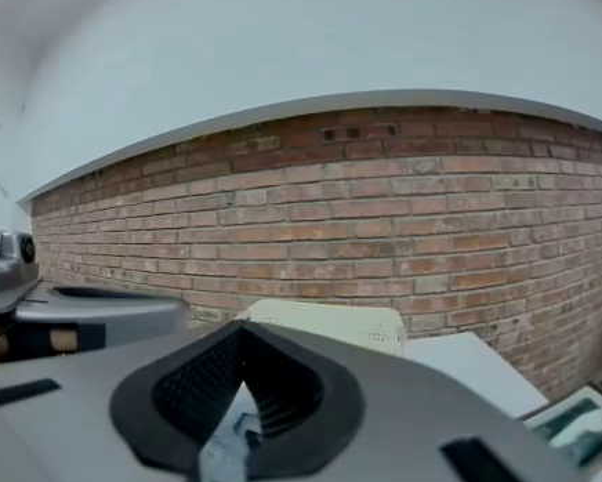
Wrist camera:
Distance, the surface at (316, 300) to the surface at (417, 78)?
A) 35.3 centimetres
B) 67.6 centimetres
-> B)
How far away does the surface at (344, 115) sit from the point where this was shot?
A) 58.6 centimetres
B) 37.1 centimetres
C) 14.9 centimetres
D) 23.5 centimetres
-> A)
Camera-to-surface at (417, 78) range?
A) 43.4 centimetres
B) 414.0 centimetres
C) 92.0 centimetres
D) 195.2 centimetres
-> A)
